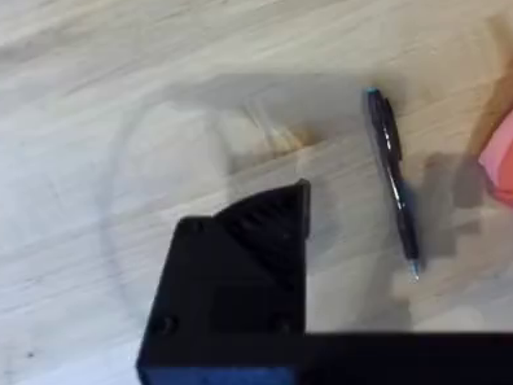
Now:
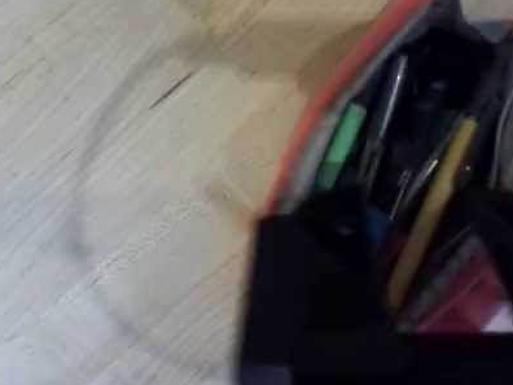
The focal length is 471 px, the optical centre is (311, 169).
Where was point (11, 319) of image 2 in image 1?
[330, 76]
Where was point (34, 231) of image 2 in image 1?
[373, 21]
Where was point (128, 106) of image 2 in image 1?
out of view
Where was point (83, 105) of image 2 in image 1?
out of view
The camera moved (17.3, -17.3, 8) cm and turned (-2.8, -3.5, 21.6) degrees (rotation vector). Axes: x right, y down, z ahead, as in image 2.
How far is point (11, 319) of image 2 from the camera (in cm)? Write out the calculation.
Same point in image 1: (330, 76)
Lens distortion: small
Without the rotation = (330, 76) rotated by (2.8, 3.5, -21.6) degrees = (318, 46)
Disparity in x = 318 - 11 = 307 px
Pixels from centre = 318 - 311 = 7 px
Depth = (focal length × move right - pixels from centre × move ahead) / disparity = (471 × 17.3 - 7 × 8) / 307 = (8148.3 - 56) / 307 = 8092.3 / 307 = 26.4 cm
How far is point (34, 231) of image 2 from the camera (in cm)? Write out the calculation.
Same point in image 1: (373, 21)
Lens distortion: small
Without the rotation = (373, 21) rotated by (2.8, 3.5, -21.6) degrees = (338, -23)
Disparity in x = 338 - 34 = 304 px
Pixels from centre = 338 - 311 = 27 px
Depth = (focal length × move right - pixels from centre × move ahead) / disparity = (471 × 17.3 - 27 × 8) / 304 = (8148.3 - 216) / 304 = 7932.3 / 304 = 26.1 cm
